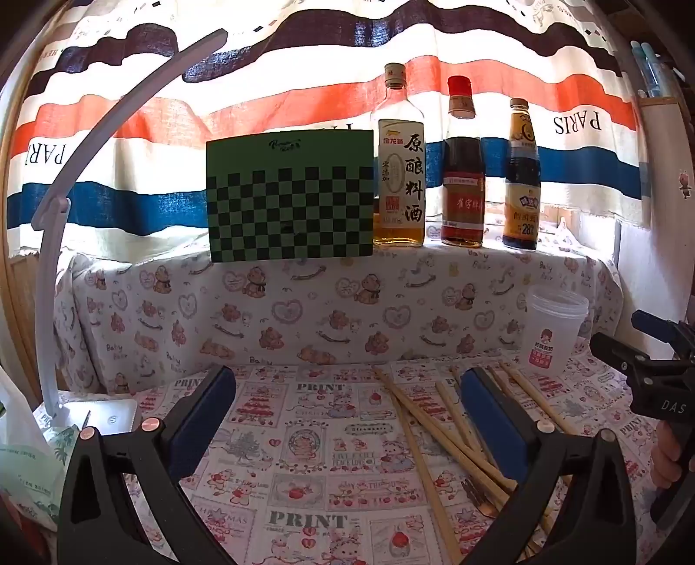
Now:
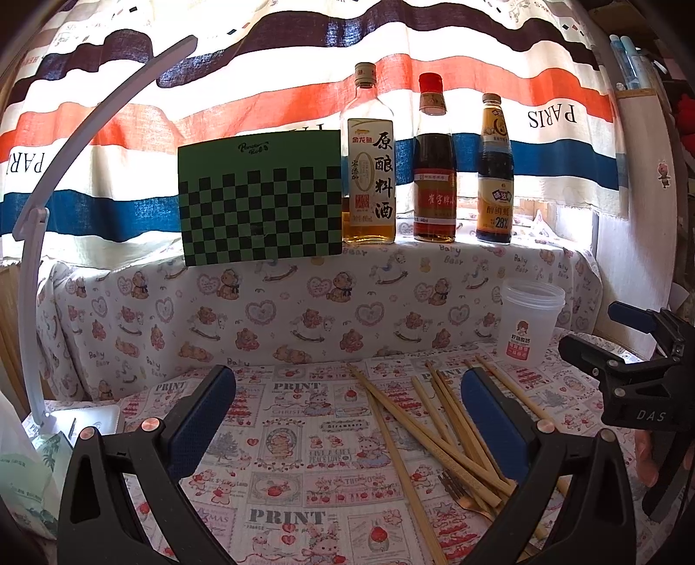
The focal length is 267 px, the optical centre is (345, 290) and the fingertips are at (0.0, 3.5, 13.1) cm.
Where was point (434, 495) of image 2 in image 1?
[456, 501]
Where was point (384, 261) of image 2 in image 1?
[413, 264]
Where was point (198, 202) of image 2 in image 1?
[226, 198]
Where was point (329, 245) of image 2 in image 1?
[359, 246]
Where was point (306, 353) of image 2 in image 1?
[330, 354]
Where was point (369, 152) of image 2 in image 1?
[400, 154]
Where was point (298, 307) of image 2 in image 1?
[325, 308]
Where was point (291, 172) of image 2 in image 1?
[323, 171]
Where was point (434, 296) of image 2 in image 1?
[461, 300]
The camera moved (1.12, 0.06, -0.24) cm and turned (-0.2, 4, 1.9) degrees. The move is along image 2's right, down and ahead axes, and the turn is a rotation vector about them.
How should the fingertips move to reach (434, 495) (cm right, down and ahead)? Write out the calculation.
In image 1: (456, 501)
Lens distortion: too large to triangulate
Depth by eye: about 14.5 cm
Right of the camera: about 6.5 cm
Down from the camera: about 15.1 cm
From the fingertips = (right, down, depth) - fingertips = (6.5, 15.1, 14.5) - (0.0, 3.5, 13.1) = (6.5, 11.6, 1.4) cm
Would the fingertips close on that exact spot? no
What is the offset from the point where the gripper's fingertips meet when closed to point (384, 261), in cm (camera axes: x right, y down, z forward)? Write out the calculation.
In image 1: (413, 264)
Lens distortion: small
With the camera's turn undone = (413, 264) rotated by (0.2, -4, -1.9) degrees = (393, 262)
Shift in x = 393 - 384 = 9 px, too small to triangulate
Depth by eye: about 31.2 cm
Right of the camera = (x - centre x) * depth / focal length = (384 - 345) * 31.2 / 267 = 4.6 cm
Down from the camera = (y - centre y) * depth / focal length = (261 - 290) * 31.2 / 267 = -3.4 cm
From the fingertips = (right, down, depth) - fingertips = (4.6, -3.4, 31.2) - (0.0, 3.5, 13.1) = (4.6, -6.9, 18.1) cm
Would the fingertips close on that exact spot? no
